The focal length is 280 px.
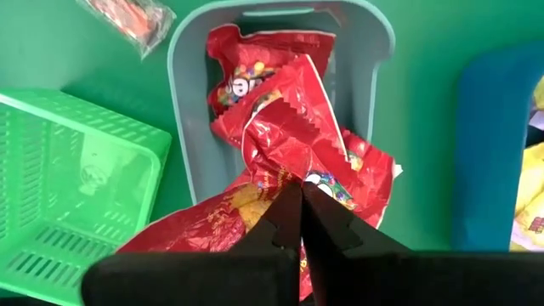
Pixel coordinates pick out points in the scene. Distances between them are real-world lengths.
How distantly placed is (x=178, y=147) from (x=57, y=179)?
0.355ft

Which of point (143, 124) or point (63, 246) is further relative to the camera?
point (63, 246)

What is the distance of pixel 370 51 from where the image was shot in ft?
0.46

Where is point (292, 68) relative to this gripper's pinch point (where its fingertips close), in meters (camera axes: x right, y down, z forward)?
(0.001, -0.065, 0.045)

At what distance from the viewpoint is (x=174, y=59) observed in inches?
5.03

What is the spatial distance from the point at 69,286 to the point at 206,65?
0.648 feet

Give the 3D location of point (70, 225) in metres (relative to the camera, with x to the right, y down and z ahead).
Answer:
(-0.175, 0.064, 0.238)

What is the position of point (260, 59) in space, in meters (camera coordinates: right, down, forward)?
(-0.006, -0.053, 0.157)

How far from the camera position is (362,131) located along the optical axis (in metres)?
0.16

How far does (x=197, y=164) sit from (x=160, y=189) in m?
0.08

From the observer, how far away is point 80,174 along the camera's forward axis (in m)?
0.22

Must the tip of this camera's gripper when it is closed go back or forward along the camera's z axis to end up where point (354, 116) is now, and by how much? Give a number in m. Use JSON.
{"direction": "forward", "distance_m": 0.059}

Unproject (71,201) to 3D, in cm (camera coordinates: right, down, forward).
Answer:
(-16.8, 4.1, 23.0)

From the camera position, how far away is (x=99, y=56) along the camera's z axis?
184mm

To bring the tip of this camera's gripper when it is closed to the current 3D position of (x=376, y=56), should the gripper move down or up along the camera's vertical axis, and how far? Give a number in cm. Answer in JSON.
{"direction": "up", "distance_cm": 6.5}

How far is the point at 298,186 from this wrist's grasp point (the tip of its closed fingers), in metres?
0.01

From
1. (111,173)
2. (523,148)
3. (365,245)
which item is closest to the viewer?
(365,245)

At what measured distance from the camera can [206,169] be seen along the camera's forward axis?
172mm

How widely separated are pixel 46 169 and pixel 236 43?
0.19 m

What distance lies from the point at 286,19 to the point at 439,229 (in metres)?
0.20

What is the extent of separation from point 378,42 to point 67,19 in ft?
0.62

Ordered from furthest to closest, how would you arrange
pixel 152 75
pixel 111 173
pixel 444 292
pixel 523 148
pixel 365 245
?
pixel 111 173 → pixel 152 75 → pixel 523 148 → pixel 365 245 → pixel 444 292

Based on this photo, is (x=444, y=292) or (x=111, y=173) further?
(x=111, y=173)

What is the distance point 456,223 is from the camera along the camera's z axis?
209 mm

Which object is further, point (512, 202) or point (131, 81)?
point (131, 81)

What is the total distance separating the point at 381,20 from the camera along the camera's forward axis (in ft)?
0.38

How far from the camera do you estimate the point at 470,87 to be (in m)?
0.17
